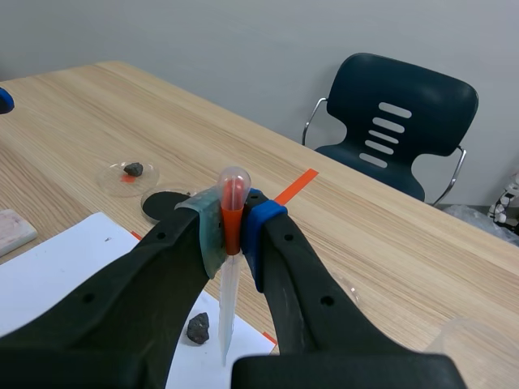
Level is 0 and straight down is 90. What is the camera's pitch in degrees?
40 deg
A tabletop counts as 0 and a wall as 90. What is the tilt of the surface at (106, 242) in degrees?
1 deg
